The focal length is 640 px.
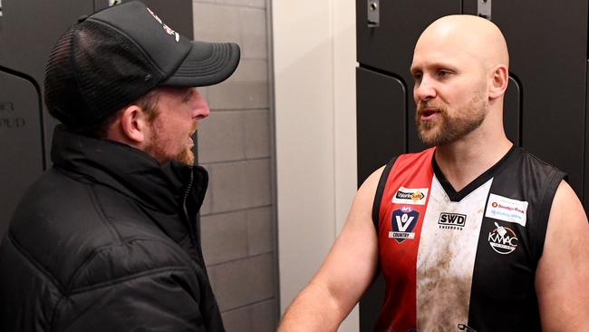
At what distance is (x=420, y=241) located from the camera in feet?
5.27

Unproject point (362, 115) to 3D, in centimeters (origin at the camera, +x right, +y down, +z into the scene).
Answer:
(25, -18, 228)

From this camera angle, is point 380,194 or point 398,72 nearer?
point 380,194

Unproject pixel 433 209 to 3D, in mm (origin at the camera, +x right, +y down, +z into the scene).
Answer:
(356, 112, 1626)

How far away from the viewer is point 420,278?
1.59 metres

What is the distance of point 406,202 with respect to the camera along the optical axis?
1665mm

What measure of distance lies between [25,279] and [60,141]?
0.26m

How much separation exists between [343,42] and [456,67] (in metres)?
1.26

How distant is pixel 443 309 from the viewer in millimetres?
1551

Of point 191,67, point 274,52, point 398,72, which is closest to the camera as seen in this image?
point 191,67

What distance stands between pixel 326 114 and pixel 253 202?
53 centimetres

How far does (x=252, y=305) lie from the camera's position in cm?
298

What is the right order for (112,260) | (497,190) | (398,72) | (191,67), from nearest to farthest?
1. (112,260)
2. (191,67)
3. (497,190)
4. (398,72)

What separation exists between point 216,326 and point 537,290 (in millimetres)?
764

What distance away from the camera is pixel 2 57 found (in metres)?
1.62

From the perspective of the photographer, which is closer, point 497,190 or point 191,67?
point 191,67

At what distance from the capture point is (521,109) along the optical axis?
1934 mm

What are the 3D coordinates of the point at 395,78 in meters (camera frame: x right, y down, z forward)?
(0.34, -0.30, 2.17)

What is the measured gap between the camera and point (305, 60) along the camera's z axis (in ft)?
9.46

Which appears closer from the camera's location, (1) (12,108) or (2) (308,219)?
(1) (12,108)

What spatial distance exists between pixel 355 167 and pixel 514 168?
4.11ft

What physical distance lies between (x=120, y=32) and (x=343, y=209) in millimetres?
1907

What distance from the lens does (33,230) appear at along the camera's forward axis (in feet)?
3.48
